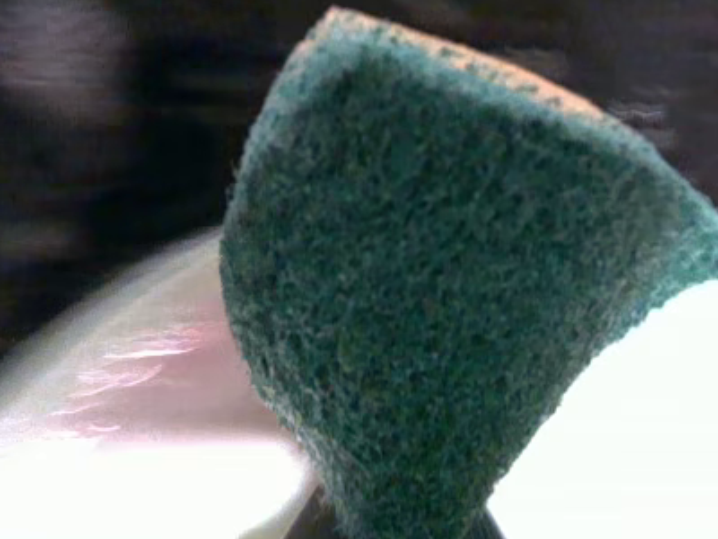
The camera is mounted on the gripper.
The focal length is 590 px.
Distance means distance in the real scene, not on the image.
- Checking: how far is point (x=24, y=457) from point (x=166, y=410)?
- 0.022 m
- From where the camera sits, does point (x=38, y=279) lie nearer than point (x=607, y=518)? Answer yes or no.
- Yes
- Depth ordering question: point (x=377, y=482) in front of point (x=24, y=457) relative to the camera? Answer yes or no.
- Yes
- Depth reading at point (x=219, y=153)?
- 0.090 m
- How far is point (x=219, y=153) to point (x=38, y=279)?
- 0.032 m
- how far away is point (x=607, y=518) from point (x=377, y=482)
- 0.074 m
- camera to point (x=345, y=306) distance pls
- 0.071 m
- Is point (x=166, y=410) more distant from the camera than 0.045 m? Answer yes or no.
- Yes
